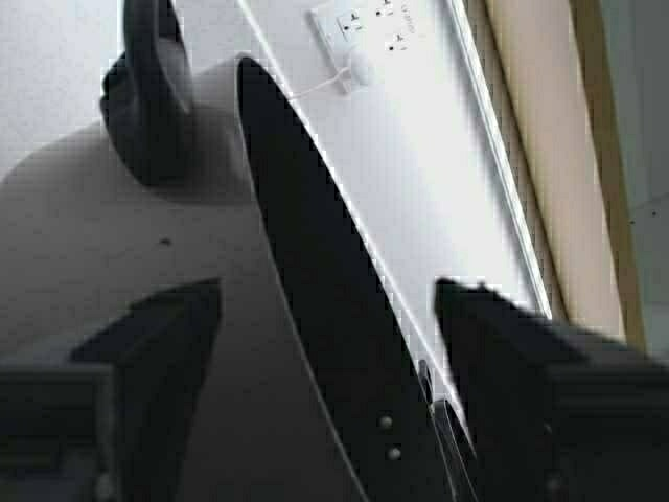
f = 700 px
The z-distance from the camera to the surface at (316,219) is 49.0 cm.
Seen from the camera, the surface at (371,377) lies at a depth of 50.4 cm.
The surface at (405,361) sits 50.7 cm from the camera.
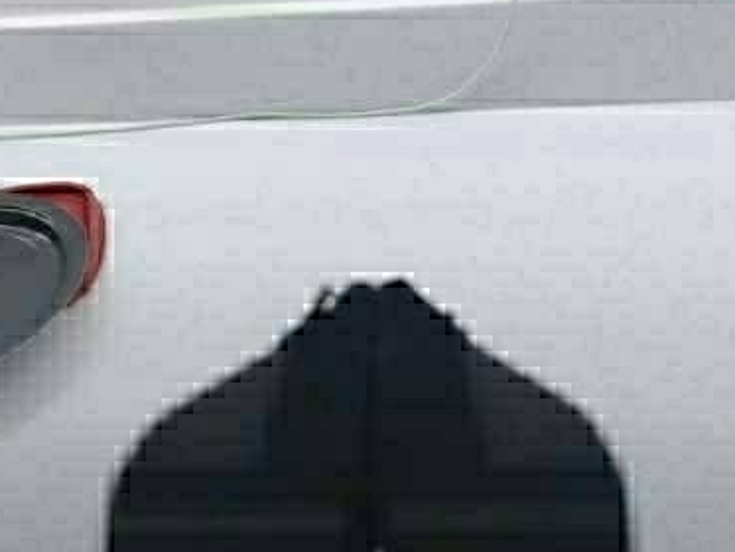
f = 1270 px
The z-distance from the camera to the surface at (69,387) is 79.0 cm.
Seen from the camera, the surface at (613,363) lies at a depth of 73.6 cm.
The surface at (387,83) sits 93.4 cm from the camera.
